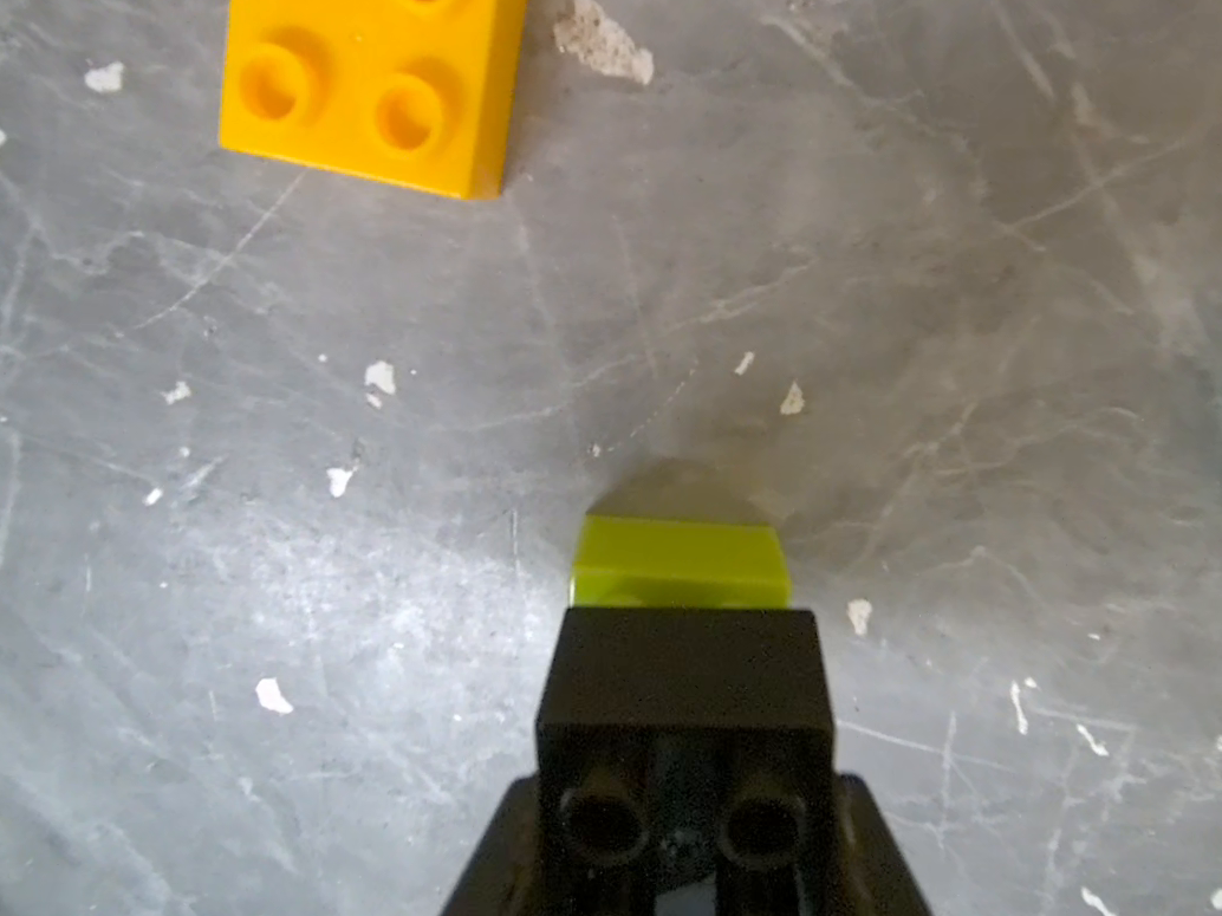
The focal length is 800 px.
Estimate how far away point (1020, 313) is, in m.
0.127
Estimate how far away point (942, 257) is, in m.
0.125
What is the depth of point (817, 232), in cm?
12.3
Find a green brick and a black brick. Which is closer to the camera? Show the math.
Green brick: pixel (680, 560), depth ≈ 11.7 cm
Black brick: pixel (686, 696), depth ≈ 8.4 cm
Compare the depths: 8.4 < 11.7
Answer: black brick
